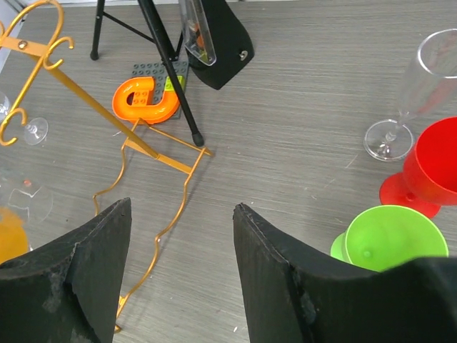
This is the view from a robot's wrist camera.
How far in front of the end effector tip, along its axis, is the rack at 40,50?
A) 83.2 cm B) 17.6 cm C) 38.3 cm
B)

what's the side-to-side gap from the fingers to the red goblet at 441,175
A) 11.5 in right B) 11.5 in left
A)

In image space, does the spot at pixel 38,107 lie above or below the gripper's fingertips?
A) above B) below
A)

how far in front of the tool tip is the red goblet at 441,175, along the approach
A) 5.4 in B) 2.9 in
A)

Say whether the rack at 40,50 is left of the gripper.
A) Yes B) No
A)

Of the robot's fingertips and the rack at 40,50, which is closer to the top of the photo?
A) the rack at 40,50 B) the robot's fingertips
A)

